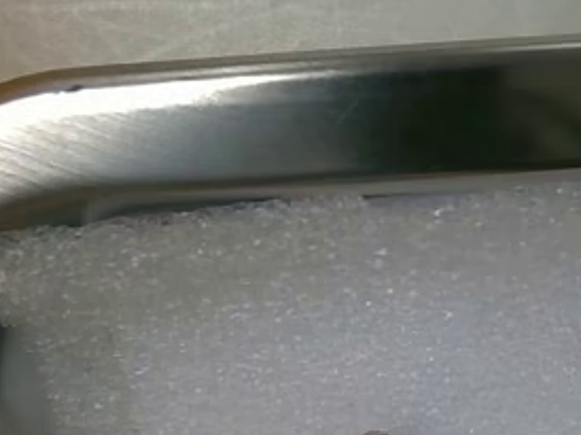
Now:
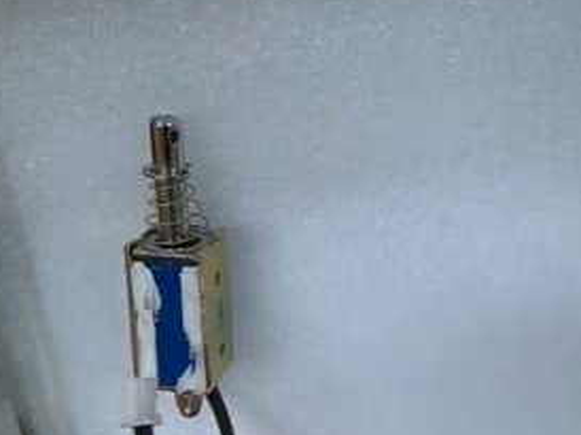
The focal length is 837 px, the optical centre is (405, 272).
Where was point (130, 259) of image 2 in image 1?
out of view
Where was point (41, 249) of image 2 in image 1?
out of view
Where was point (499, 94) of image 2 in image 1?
out of view
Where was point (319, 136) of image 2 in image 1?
out of view
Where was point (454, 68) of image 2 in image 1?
out of view
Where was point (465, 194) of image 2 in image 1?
out of view
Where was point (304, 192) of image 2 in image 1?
out of view
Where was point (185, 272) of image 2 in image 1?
out of view
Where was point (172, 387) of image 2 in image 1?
out of view
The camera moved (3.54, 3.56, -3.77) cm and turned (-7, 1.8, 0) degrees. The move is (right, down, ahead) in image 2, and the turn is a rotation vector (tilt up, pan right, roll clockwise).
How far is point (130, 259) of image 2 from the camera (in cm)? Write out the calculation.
Same point in image 1: out of view, so can't triangulate
Estimated depth: about 15.2 cm
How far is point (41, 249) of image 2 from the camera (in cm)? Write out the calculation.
Same point in image 1: out of view, so can't triangulate
Estimated depth: about 16.5 cm
